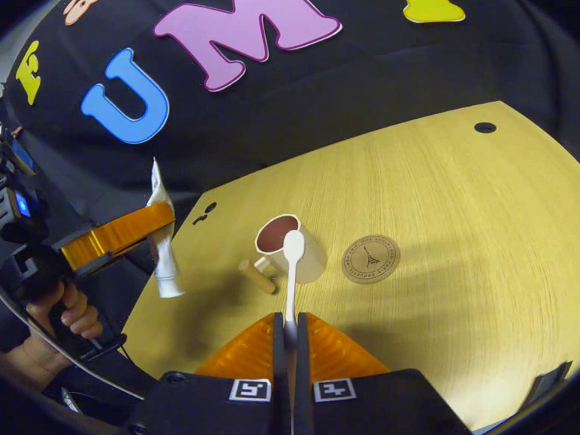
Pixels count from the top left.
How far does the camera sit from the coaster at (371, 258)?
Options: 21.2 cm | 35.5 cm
35.5 cm
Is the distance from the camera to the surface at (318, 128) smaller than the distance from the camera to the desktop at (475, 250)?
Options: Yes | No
No
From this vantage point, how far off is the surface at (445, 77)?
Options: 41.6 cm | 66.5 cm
41.6 cm
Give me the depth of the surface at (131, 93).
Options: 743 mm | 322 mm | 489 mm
489 mm
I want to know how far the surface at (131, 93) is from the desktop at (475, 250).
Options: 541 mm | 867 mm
867 mm
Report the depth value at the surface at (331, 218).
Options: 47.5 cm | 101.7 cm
47.5 cm
